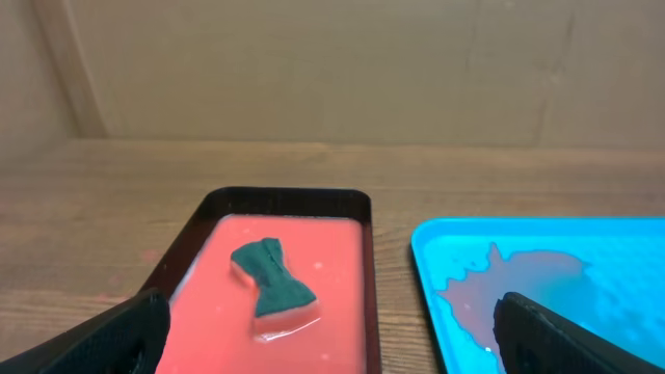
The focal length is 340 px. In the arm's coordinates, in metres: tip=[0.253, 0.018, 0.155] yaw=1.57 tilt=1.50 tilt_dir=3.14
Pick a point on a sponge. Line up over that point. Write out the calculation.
Sponge: pixel (287, 302)
Where the gripper would land: below the image
Offset right in the image ≈ -0.034 m
Offset up in the image ≈ 0.120 m
Image right, in the arm's axes = (cos(yaw), sin(yaw)) = (cos(1.57), sin(1.57)) = (0.001, 1.000)
Image up, in the arm's axes = (-sin(yaw), cos(yaw)) = (-1.000, 0.001)
Move = offset right × image right + offset up × image up = -0.034 × (0.001, 1.000) + 0.120 × (-1.000, 0.001) = (-0.120, -0.034) m
New position = tip + move = (0.253, 0.018) + (-0.120, -0.034) = (0.133, -0.016) m
Length of the move = √((-0.120)² + (-0.034)²) = 0.125 m
Lined up before the move (within 0.02 m)? 0.125 ≥ 0.02, so no
